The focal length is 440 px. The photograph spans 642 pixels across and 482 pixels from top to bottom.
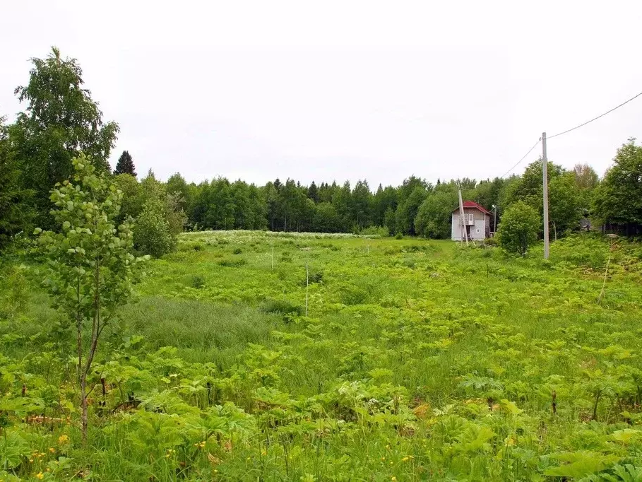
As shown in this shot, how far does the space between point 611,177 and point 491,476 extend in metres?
36.3

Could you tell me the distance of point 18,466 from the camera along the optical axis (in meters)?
3.66

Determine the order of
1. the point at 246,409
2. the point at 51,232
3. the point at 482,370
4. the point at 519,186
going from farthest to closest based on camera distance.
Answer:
the point at 519,186
the point at 482,370
the point at 246,409
the point at 51,232

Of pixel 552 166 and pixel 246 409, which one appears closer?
pixel 246 409

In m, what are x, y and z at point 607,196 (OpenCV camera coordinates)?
(21.19, -3.25, 32.97)

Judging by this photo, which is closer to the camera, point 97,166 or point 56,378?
point 56,378

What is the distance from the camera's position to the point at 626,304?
13.2m

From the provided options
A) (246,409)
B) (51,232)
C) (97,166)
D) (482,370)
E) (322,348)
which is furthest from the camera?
(97,166)

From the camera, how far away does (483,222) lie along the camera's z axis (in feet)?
213

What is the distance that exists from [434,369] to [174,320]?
5.95 m

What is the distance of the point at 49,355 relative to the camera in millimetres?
7056

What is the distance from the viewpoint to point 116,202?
455 cm

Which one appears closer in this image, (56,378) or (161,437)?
(161,437)

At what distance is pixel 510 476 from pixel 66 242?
173 inches

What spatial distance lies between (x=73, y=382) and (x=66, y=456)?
2.57 metres

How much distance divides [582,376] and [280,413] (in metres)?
4.97

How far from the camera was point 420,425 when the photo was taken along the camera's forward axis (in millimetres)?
4740

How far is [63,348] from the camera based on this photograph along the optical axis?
7.86 m

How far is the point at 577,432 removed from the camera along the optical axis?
165 inches

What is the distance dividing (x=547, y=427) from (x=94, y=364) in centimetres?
605

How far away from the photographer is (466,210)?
6381 cm

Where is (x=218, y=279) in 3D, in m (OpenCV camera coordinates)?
(-4.08, 1.54, 17.53)

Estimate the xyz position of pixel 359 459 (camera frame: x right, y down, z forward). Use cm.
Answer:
(34, 191, 386)
